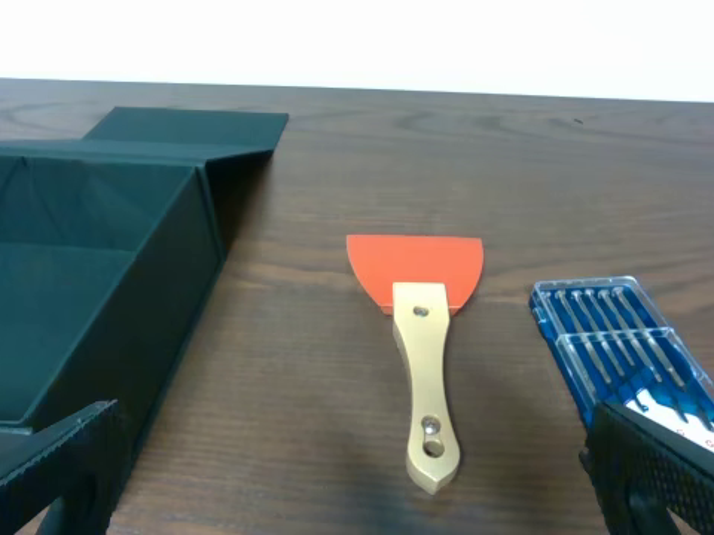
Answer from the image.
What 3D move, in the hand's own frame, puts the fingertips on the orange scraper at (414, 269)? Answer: Right 4 cm; down 7 cm; forward 22 cm
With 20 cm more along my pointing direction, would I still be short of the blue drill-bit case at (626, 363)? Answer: No
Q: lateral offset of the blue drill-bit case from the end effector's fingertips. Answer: Right 15 cm
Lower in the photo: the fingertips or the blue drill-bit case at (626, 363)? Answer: The fingertips
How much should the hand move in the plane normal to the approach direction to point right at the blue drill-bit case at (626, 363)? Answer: Right 15 cm; down 9 cm
